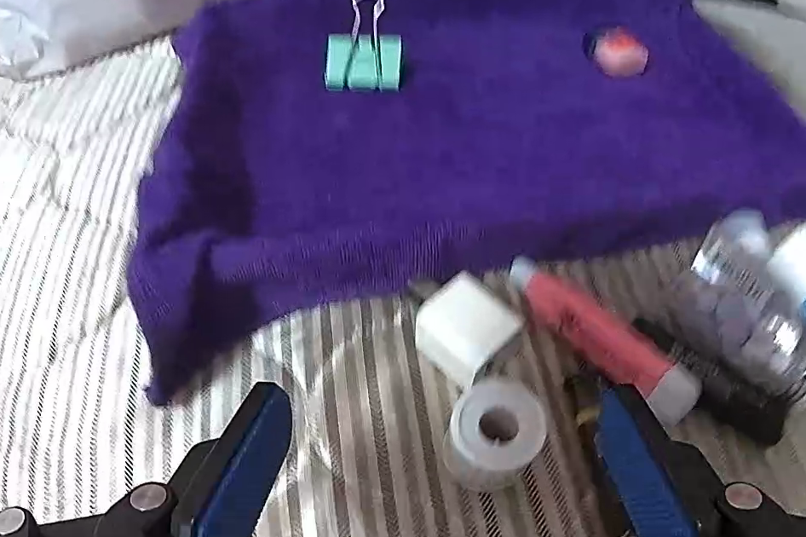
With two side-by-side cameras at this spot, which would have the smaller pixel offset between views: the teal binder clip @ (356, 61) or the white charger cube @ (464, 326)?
the teal binder clip
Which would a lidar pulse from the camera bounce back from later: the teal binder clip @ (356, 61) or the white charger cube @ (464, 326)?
the teal binder clip
